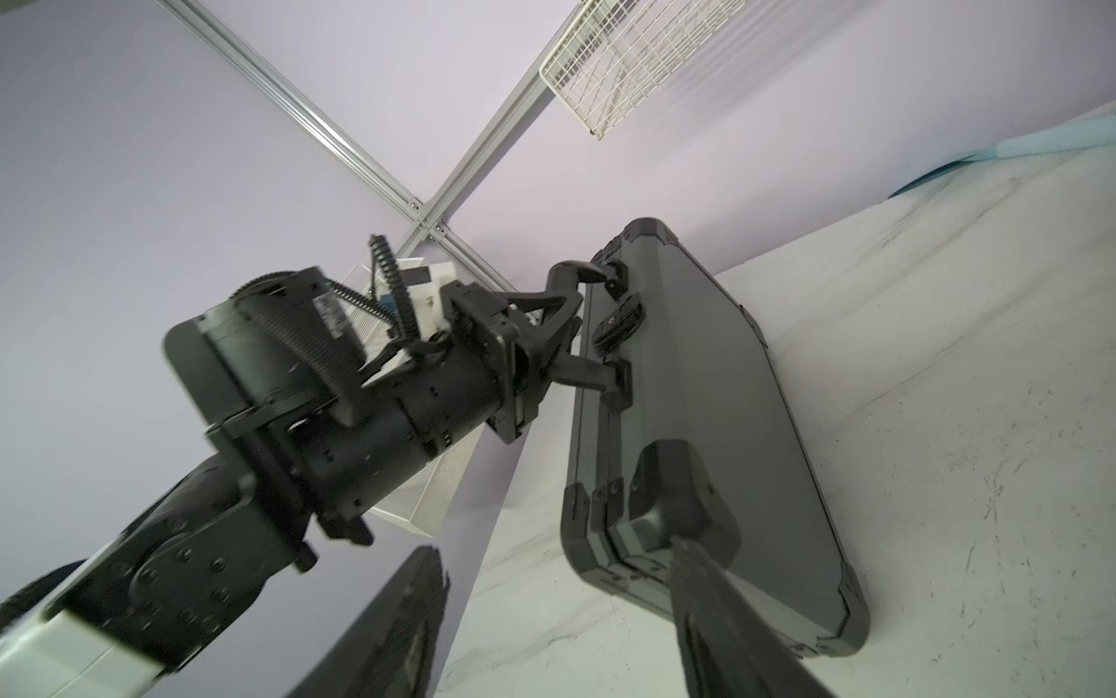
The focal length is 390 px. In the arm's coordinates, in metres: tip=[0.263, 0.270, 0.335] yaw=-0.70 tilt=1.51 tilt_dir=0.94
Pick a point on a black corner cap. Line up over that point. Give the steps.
Black corner cap: at (676, 495)
Going straight down, the gripper lands: below the picture
Gap right in the picture ~ -0.011 m
Gap up in the picture ~ 0.080 m
Picture right, in the arm's axes = (cos(yaw), sin(yaw)) = (cos(-0.70), sin(-0.70)) = (0.765, -0.644)
Picture up, in the arm's axes = (-sin(yaw), cos(yaw)) = (0.644, 0.765)
Move = gap right * picture right + gap up * picture up = -0.011 * (0.765, -0.644) + 0.080 * (0.644, 0.765) = (0.043, 0.068) m
New position = tip + move = (0.263, 0.270) + (0.043, 0.068) = (0.306, 0.338) m
Length of the move = sqrt(0.043**2 + 0.068**2) = 0.080 m
Lined up to begin with (within 0.02 m)? 0.080 >= 0.02, so no
